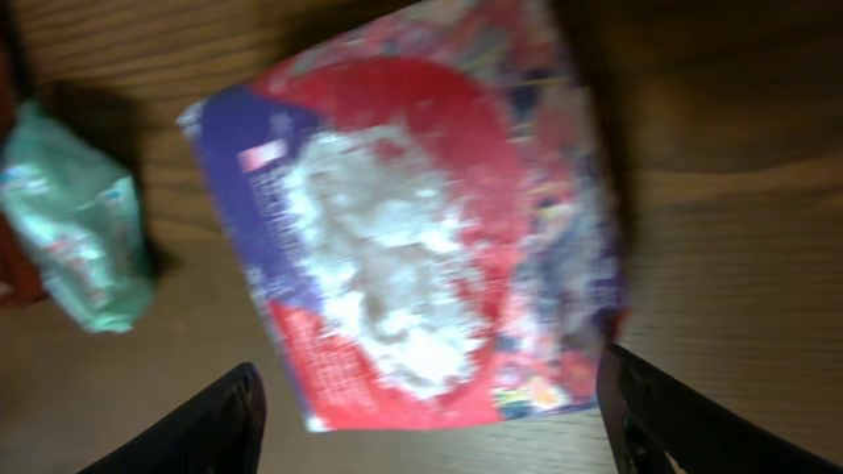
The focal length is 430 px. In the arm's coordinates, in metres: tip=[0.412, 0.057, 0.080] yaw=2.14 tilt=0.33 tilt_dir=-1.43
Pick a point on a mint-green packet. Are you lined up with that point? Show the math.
Mint-green packet: pixel (69, 198)
Where the gripper would land: (454, 315)
Gap right in the image: about -0.187 m
Gap up in the image: about 0.019 m
Image right, in the arm's axes = (cos(yaw), sin(yaw)) = (cos(2.14), sin(2.14)) = (-0.539, 0.842)
Image up, in the arm's axes = (-sin(yaw), cos(yaw)) = (-0.842, -0.539)
Move = gap right * image right + gap up * image up = -0.187 * (-0.539, 0.842) + 0.019 * (-0.842, -0.539) = (0.085, -0.168) m
New position = tip + move = (0.412, 0.057) + (0.085, -0.168) = (0.497, -0.111) m
Length of the move = sqrt(0.085^2 + (-0.168)^2) = 0.188 m
Lined up (within 0.02 m)? 0.188 >= 0.02, so no
